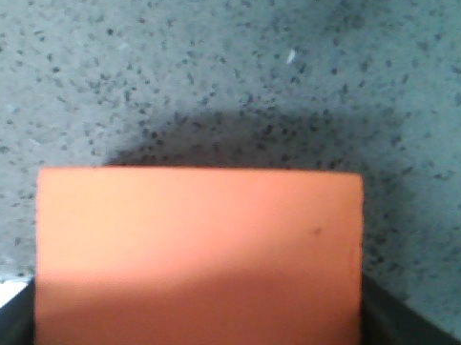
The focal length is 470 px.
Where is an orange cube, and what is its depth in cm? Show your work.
Position in the image: (198, 256)
Endpoints: (36, 282), (360, 282)
Size in the image = 360 − 36 = 324 px
Real size ≈ 5.9 cm
Distance from the camera = focal length × real size ÷ size in the image = 470 × 5.9 ÷ 324 = 8.6 cm
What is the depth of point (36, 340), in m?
0.09
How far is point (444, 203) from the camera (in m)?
0.15
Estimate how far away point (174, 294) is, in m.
0.09
